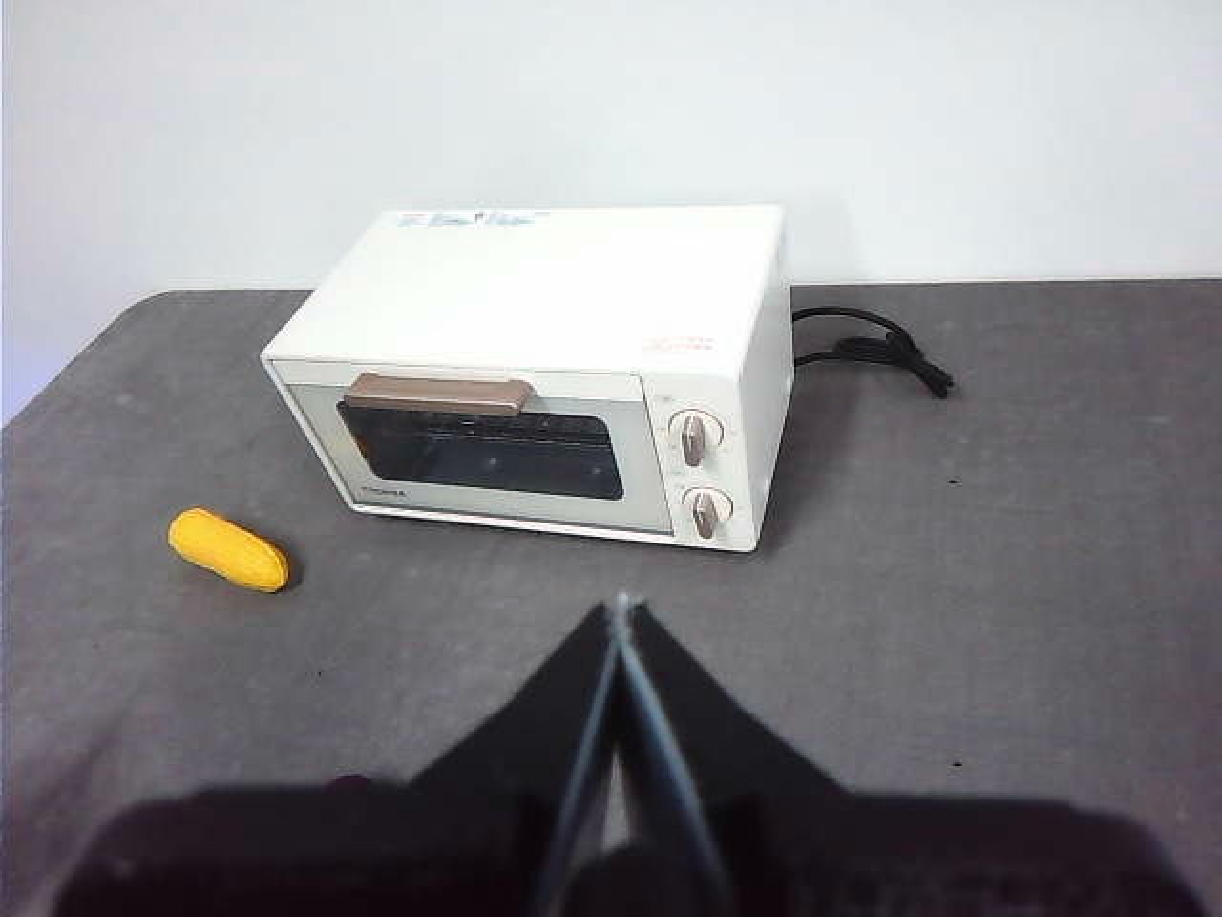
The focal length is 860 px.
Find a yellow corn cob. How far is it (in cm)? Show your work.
Pixel: (205, 535)
Endpoints: (218, 573), (241, 527)
Apparent size = √((241 − 218)² + (573 − 527)²) = 51 px
True size ≈ 4.2 cm
Distance = focal length × true size / apparent size = 860 × 4.2 / 51 = 70.8 cm
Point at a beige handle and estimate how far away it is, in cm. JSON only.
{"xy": [461, 396], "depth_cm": 58.5}
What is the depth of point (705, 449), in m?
0.584
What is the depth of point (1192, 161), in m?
0.761
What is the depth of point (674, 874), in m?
0.086
